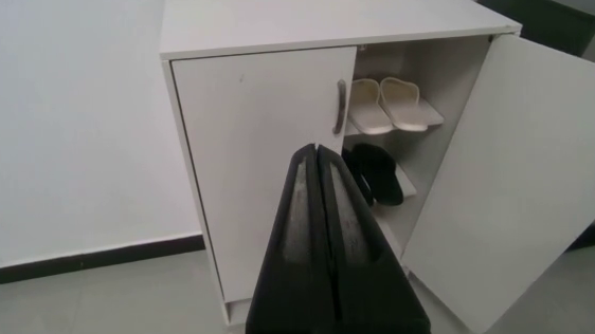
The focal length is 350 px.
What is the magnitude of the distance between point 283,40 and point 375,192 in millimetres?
480

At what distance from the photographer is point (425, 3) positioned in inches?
22.40

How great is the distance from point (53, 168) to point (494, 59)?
35.93 inches

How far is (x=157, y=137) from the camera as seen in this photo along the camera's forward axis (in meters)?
0.788

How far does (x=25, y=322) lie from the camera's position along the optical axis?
0.899m

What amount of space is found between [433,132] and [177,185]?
635mm

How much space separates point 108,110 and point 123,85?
0.071 metres

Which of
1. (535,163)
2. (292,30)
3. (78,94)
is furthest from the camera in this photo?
(78,94)

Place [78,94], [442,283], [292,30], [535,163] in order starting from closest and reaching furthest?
[292,30] < [535,163] < [78,94] < [442,283]

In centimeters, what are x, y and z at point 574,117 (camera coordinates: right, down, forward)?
(40.1, -7.1, 51.0)

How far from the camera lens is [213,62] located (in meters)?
0.421

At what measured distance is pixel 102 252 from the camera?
0.978 meters

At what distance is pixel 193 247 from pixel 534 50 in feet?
3.162

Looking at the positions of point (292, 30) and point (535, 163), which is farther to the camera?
point (535, 163)

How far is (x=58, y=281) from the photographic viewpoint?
3.209 ft

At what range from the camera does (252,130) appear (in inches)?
19.90

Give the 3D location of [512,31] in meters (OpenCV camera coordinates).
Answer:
(0.312, -0.197, 0.509)

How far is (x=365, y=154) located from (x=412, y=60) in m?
0.246

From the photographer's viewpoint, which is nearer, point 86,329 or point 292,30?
point 292,30

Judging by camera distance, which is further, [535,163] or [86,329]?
[86,329]

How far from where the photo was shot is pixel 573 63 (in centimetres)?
48.5

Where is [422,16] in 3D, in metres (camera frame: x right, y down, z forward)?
(0.186, -0.225, 0.522)

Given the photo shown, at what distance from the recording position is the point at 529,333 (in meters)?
0.977
